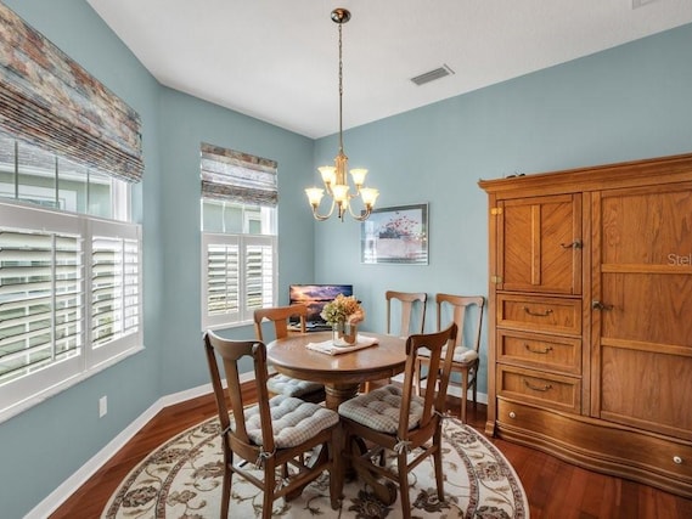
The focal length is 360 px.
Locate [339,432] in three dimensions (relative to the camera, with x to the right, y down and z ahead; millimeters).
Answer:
(-35, 1006, 2084)

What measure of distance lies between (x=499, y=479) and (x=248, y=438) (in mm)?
1580

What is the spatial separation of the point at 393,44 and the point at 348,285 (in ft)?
8.51

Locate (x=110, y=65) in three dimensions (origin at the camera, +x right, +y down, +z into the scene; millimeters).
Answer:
(-1664, -1372, 2548)

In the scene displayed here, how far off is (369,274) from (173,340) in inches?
85.9

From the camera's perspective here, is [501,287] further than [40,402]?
Yes

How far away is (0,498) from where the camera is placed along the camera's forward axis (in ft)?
5.51

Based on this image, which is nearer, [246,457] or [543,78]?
[246,457]

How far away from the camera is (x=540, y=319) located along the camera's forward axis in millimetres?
2573

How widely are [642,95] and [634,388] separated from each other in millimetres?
2069

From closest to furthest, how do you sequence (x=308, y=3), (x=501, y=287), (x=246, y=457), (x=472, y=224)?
(x=246, y=457) < (x=308, y=3) < (x=501, y=287) < (x=472, y=224)

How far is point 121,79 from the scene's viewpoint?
2.69 meters

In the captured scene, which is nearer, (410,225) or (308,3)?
(308,3)

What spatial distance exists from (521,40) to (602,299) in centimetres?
193

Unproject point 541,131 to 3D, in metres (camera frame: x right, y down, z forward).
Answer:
(1.68, -1.09, 3.05)

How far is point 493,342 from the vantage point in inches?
109

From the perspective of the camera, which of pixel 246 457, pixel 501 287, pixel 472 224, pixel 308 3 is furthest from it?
pixel 472 224

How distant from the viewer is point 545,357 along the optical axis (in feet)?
8.32

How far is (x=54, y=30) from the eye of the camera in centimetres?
203

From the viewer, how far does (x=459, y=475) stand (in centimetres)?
227

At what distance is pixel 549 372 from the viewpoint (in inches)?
98.4

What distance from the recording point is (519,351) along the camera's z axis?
265 centimetres

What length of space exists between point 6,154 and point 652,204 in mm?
3602
